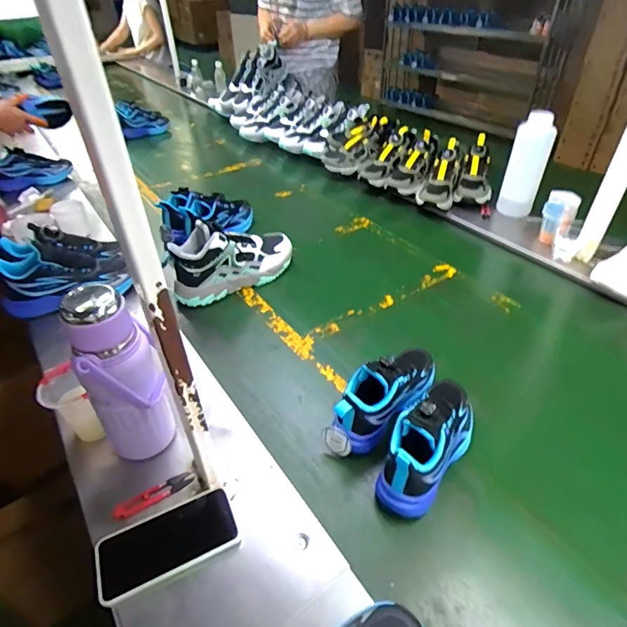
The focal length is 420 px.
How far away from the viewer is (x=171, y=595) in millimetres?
486

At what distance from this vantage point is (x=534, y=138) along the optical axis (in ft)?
3.565

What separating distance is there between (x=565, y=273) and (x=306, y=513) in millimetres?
831

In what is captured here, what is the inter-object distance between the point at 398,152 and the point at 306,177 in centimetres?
39.1

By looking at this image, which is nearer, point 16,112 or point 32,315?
point 32,315

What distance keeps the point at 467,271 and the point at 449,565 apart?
96.7cm

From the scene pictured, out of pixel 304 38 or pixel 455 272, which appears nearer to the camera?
pixel 455 272

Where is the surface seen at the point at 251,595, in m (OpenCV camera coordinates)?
(-0.070, 0.320, 0.480)

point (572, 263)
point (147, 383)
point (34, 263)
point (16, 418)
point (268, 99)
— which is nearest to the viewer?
point (147, 383)

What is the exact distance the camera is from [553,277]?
3.456ft

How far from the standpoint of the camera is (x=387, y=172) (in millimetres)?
1322

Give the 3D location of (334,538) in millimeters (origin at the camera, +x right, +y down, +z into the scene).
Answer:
(27, 278, 526)

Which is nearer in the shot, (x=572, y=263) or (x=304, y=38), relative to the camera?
(x=572, y=263)

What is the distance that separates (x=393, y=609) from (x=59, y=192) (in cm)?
150.5

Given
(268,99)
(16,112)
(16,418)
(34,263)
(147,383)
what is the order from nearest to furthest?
(147,383)
(34,263)
(16,418)
(16,112)
(268,99)

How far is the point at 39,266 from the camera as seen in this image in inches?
32.90

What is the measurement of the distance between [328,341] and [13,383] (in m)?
0.834

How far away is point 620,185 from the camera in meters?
0.899

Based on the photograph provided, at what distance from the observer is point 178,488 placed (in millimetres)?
580

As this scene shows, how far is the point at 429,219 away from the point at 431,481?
925 millimetres

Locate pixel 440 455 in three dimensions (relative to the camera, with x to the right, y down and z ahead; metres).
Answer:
(0.161, 0.180, 0.537)

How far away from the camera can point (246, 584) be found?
0.491m

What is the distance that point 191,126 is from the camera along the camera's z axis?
6.845 feet
